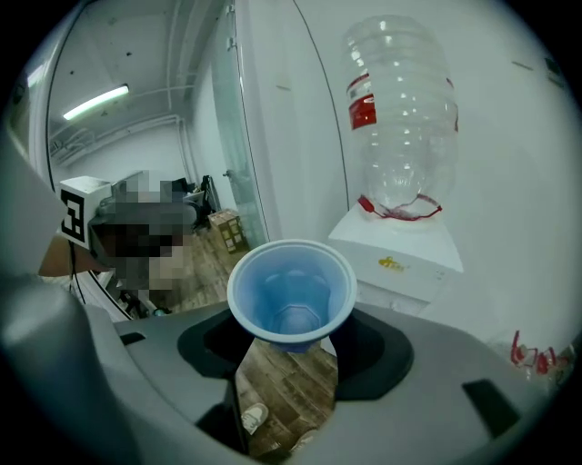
1. Tell me the distance between the camera and the spot at (x=201, y=293).
47.0 in
2. What's the depth of the spot at (x=185, y=245) in this frame?
84.0 in
3. How far would I have to move to get from the spot at (x=205, y=173) to the spot at (x=346, y=114) in a straight line?
132.0 in
4. Camera distance of the spot at (x=184, y=202)?
5.7 in
5. Compute the depth of the spot at (x=204, y=239) in camera coordinates.
89.3 in
6. Please determine how far apart the spot at (x=201, y=293) and the spot at (x=204, y=239) are.
53.6 in
7. How far back from the lens is the spot at (x=248, y=134)?
21.4 in
8. Tell me the distance between the camera and the spot at (x=205, y=173).
109.2 in
